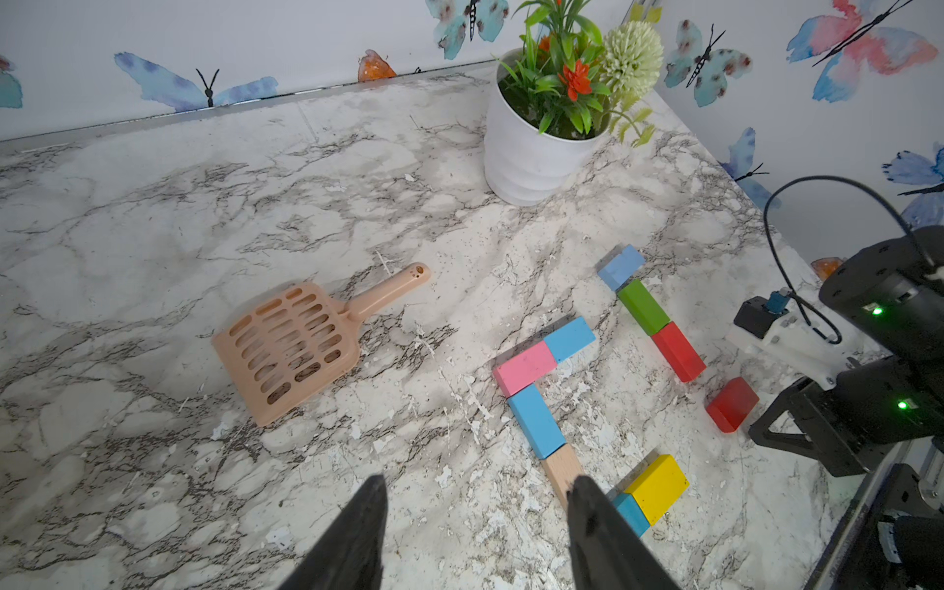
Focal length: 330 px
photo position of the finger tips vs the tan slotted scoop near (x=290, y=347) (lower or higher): Lower.
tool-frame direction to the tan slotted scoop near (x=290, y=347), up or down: Down.
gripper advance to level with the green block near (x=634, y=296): 29.1 cm.
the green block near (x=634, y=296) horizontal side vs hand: Right.
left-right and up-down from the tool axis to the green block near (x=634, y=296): 18.8 cm to the right, 8.6 cm down.
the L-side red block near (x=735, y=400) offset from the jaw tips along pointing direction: 22.2 cm.
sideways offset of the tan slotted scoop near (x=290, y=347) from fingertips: 15.5 cm to the left.
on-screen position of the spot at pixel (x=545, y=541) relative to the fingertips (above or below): Below.
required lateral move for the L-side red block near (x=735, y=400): Right.
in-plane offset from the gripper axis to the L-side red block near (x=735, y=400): 29.2 cm to the right, 17.4 cm down.
